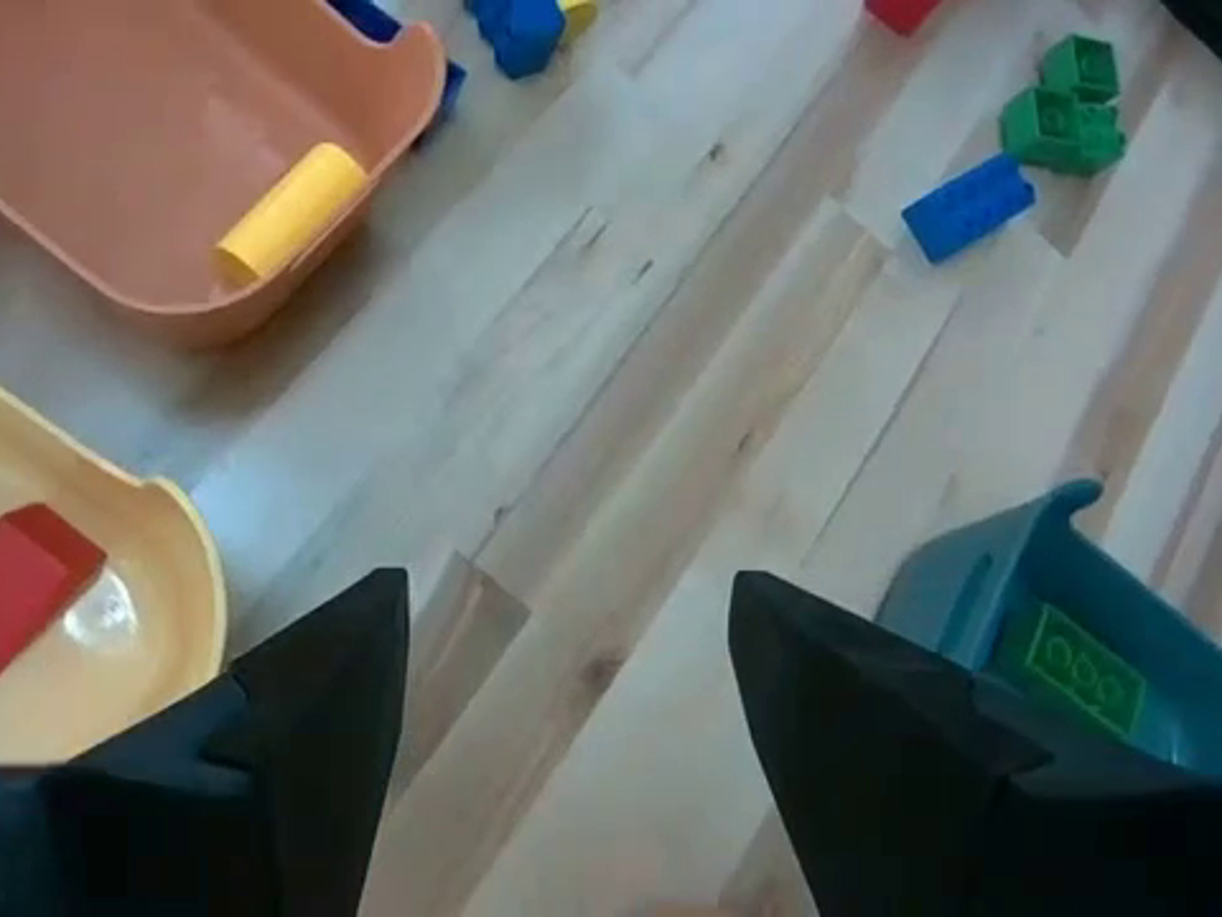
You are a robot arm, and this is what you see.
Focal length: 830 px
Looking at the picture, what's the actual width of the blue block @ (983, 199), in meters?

0.032 meters

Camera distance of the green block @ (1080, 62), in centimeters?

45.0 centimeters

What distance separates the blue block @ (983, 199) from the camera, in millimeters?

415 millimeters

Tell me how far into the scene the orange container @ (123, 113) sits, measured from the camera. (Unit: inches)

12.7 inches

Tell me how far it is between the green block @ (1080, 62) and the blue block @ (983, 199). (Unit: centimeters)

12.0 centimeters

